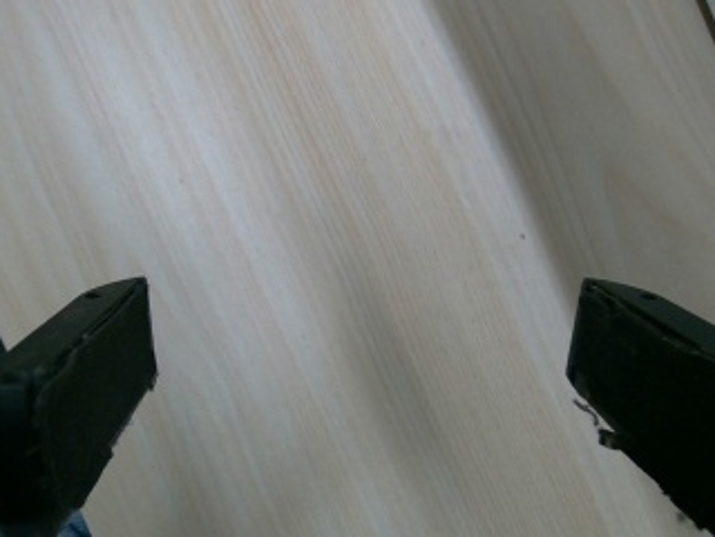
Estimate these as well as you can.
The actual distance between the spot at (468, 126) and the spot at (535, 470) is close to 5.1 in.
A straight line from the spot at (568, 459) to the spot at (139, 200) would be 7.5 in long.
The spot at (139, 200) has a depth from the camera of 7.2 in.
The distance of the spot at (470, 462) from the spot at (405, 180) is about 4.3 in.
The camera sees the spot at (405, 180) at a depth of 7.1 in.
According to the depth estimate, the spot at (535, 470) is 7.4 in from the camera.
